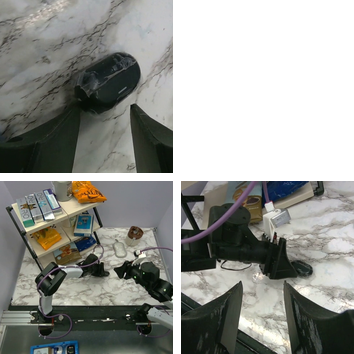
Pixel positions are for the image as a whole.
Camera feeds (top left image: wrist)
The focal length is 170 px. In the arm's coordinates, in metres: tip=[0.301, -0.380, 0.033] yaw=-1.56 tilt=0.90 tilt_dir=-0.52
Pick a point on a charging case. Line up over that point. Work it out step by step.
Charging case: at (110, 82)
Going straight down, the gripper lands at: (104, 107)
Offset right in the image ≈ -0.003 m
Offset up in the image ≈ 0.022 m
Image right, in the arm's axes = (cos(yaw), sin(yaw)) = (cos(-1.56), sin(-1.56)) = (0.011, -1.000)
Image up, in the arm's axes = (-sin(yaw), cos(yaw)) = (1.000, 0.011)
Move = offset right × image right + offset up × image up = -0.003 × (0.011, -1.000) + 0.022 × (1.000, 0.011) = (0.022, 0.003) m
New position = tip + move = (0.301, -0.380) + (0.022, 0.003) = (0.323, -0.377) m
Length of the move = √(0.022² + 0.003²) = 0.022 m
Lined up before the move (within 0.02 m)? 0.022 ≥ 0.02, so no
